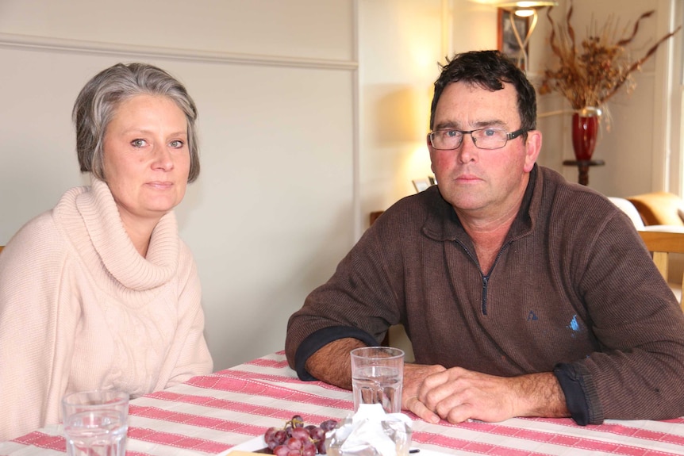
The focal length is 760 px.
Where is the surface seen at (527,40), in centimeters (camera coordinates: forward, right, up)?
(521, 126, 128)

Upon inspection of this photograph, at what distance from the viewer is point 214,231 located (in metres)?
3.34

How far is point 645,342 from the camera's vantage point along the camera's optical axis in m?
1.46

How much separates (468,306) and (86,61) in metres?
1.78

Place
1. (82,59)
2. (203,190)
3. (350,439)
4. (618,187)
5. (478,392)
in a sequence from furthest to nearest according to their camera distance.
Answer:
(618,187) → (203,190) → (82,59) → (478,392) → (350,439)

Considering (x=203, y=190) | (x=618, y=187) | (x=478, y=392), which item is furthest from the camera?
(x=618, y=187)

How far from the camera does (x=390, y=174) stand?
4316 mm

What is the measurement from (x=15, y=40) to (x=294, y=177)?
149cm

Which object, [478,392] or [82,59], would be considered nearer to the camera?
[478,392]

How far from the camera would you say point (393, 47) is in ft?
14.0

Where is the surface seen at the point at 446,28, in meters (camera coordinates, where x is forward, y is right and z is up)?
(4.69, 0.64, 1.22)

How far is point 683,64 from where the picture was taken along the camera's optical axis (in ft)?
17.9

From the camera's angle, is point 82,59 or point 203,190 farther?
point 203,190

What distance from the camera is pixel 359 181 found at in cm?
403

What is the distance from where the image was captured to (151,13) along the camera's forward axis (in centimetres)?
299

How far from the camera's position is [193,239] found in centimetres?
324

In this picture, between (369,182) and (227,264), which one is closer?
(227,264)

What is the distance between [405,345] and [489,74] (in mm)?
2290

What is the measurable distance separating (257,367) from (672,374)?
836mm

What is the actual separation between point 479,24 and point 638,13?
1.37 metres

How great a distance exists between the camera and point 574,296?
5.41ft

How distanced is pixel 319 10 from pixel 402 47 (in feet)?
2.58

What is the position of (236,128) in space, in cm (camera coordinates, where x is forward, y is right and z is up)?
(337, -46, 44)
